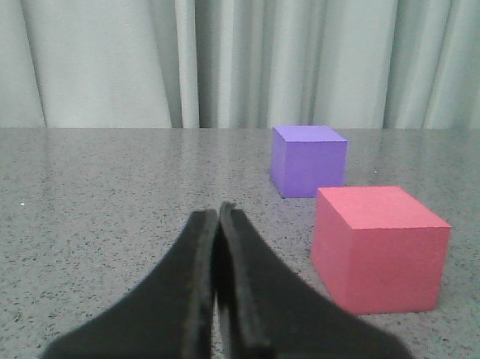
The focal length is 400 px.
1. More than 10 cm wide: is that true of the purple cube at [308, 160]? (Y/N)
N.
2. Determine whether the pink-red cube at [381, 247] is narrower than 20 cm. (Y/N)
Y.
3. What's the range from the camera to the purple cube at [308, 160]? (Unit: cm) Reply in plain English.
Seen from the camera, the purple cube at [308, 160] lies at a depth of 39.7 cm.
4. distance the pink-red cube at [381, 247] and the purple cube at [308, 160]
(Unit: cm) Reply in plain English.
From the pink-red cube at [381, 247] to the purple cube at [308, 160] it is 16.8 cm.
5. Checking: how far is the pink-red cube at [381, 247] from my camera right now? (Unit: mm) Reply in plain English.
In this image, the depth of the pink-red cube at [381, 247] is roughly 236 mm.
